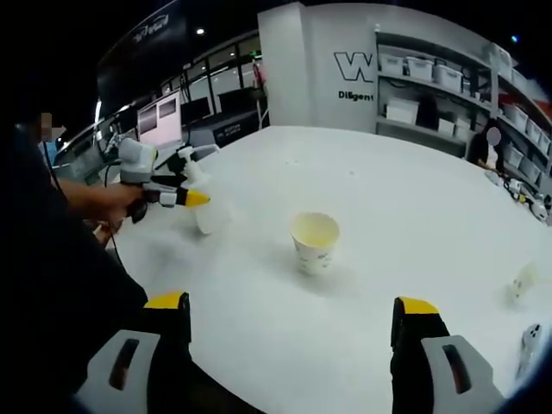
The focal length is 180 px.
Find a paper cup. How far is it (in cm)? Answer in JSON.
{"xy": [315, 232], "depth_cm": 28.5}
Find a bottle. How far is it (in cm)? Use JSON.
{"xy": [211, 216], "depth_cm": 37.2}
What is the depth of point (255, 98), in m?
2.823
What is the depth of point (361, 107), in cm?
212.3
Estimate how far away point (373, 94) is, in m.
1.905
